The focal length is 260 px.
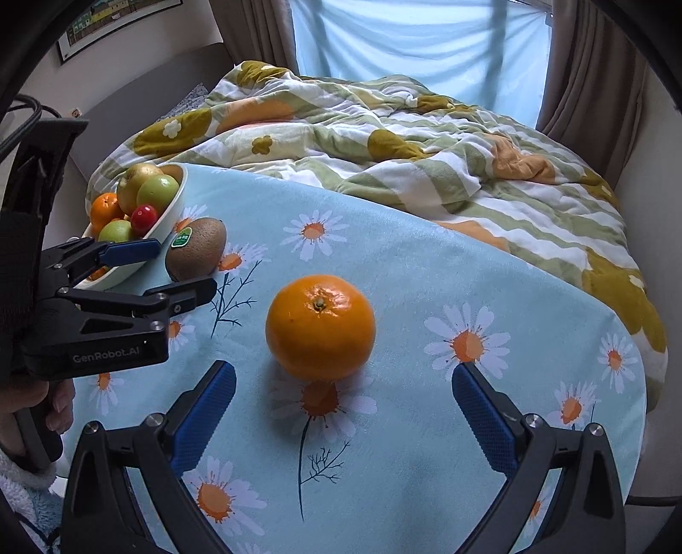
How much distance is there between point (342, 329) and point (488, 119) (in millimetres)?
961

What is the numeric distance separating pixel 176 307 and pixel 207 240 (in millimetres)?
78

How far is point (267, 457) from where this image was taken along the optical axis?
0.414 ft

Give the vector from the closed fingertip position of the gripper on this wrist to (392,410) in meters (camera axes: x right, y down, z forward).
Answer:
(0.028, 0.031, 0.007)

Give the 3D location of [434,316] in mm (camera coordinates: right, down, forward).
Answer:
(60, 17, 163)

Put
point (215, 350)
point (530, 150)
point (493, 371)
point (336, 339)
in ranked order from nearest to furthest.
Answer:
point (336, 339) → point (493, 371) → point (215, 350) → point (530, 150)

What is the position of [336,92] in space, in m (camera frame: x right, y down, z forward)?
(-0.016, -0.655, 0.680)

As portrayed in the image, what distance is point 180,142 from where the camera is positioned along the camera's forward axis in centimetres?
68.5

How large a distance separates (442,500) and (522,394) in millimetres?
82

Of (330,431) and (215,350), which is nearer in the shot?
(330,431)

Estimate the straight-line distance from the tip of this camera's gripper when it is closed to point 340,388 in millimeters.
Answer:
26

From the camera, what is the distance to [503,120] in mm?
681

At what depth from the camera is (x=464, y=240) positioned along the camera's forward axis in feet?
0.638

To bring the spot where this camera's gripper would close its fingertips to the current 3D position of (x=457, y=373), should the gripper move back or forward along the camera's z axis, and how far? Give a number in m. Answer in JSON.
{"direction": "back", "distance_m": 0.022}

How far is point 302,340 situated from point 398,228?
5.19 inches

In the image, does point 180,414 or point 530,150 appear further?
point 530,150

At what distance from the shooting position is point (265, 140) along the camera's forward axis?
24.02 inches

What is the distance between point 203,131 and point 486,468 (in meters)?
1.025

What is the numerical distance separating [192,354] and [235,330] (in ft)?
0.129

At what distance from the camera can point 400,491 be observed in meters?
0.111

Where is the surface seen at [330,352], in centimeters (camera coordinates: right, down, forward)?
(-0.5, 2.8, 11.7)

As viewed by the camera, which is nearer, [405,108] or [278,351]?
[278,351]

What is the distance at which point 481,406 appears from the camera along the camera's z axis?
8.1 centimetres

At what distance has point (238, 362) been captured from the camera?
0.159m

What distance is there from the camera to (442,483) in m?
0.109

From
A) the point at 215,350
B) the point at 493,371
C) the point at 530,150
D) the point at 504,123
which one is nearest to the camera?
the point at 493,371

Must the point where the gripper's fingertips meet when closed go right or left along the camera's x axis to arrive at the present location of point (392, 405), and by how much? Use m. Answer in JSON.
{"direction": "right", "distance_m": 0.028}
